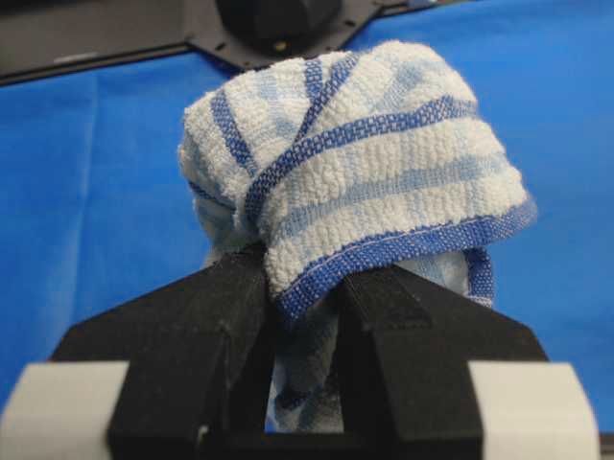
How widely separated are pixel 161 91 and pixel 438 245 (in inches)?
20.14

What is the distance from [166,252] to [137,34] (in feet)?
0.945

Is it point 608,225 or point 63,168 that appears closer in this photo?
point 608,225

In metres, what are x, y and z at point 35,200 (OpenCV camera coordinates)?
(-0.233, -0.023, 0.545)

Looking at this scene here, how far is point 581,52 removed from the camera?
537 mm

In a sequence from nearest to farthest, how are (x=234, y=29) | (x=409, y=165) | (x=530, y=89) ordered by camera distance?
1. (x=409, y=165)
2. (x=530, y=89)
3. (x=234, y=29)

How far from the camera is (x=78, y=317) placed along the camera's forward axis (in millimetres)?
471

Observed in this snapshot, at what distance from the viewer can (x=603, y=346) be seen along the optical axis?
1.291 feet

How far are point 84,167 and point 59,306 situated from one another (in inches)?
5.53

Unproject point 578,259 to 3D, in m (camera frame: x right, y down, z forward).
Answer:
(0.199, 0.024, 0.431)

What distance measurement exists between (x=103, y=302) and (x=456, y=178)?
39.6 cm

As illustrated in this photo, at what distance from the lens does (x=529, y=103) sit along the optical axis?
51.4 cm

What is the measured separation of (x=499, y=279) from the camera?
431 millimetres

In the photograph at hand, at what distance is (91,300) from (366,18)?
1.183ft

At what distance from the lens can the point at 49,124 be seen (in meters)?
0.595

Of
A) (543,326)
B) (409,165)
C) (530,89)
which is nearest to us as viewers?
(409,165)

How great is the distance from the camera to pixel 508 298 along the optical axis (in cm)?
42.2

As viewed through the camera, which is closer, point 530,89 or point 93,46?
point 530,89

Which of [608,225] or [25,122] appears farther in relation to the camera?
[25,122]

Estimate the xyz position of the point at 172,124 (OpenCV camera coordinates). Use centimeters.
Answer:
(-11.6, -9.5, 56.9)

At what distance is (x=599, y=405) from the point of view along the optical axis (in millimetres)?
373

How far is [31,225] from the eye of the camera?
0.531 m

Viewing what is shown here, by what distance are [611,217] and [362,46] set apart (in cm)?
27.1
